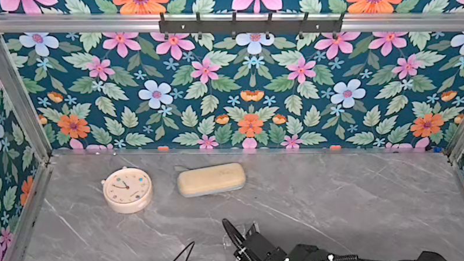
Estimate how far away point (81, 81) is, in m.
1.090
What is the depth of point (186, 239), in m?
1.052
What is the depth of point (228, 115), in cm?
117.5
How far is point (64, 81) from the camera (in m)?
1.091
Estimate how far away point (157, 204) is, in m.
1.121
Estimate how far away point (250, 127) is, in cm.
120.9
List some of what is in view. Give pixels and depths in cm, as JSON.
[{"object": "pink round clock", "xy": [126, 189], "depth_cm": 111.6}]
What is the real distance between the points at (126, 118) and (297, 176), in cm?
49.8
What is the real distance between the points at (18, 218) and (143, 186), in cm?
35.5
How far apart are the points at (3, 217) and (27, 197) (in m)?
0.126
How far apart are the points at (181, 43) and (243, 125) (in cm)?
29.3
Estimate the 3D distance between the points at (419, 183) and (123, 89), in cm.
82.7
